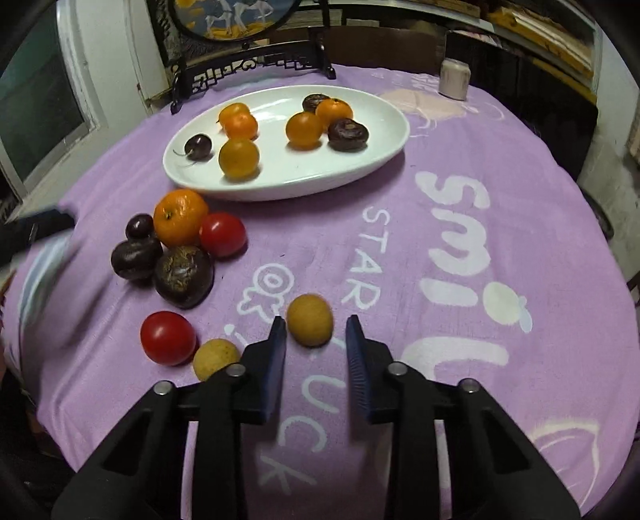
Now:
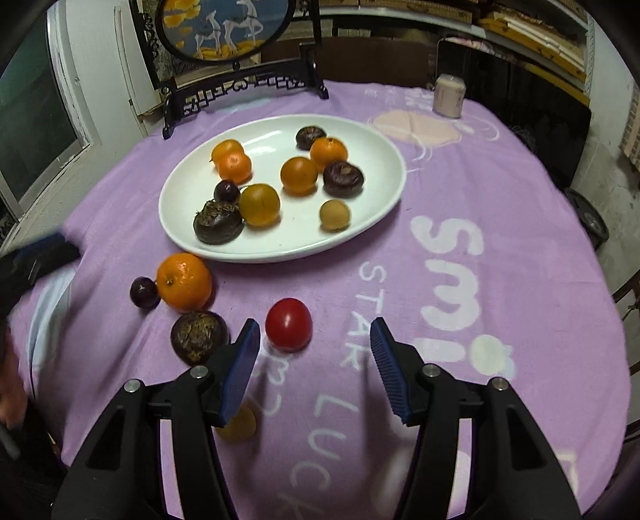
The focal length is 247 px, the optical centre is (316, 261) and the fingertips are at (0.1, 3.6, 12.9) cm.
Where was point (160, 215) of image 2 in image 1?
[164, 165]
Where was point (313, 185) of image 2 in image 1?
[318, 140]
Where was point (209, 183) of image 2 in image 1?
[215, 140]
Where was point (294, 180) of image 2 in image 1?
[299, 132]
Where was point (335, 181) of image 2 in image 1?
[339, 134]
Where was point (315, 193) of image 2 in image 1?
[319, 148]
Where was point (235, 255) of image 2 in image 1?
[235, 188]
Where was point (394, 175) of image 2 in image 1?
[398, 131]
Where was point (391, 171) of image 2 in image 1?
[394, 129]
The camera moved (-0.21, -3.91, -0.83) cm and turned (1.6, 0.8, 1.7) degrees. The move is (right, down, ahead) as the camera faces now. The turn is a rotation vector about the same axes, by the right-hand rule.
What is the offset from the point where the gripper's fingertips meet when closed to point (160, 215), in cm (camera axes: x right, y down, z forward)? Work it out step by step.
Same point in image 1: (164, 165)
Lens distortion: too large to triangulate
Depth ≈ 19.5 cm
Right of the camera ≈ -14.7 cm
Down from the camera ≈ -4.3 cm
Offset = (right, down, depth) - fingertips = (-14.7, -4.3, 19.5) - (0.1, 3.6, 12.9) = (-14.8, -7.9, 6.6) cm
If I closed now, would that point be between the fingertips? no
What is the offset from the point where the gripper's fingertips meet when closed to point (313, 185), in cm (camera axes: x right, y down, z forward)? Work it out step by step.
Same point in image 1: (318, 140)
Lens distortion: too large to triangulate
Depth ≈ 23.0 cm
Right of the camera ≈ -0.3 cm
Down from the camera ≈ -7.3 cm
Offset = (right, down, depth) - fingertips = (-0.3, -7.3, 23.0) - (0.1, 3.6, 12.9) = (-0.4, -10.9, 10.1) cm
If I closed now, would that point be between the fingertips? no
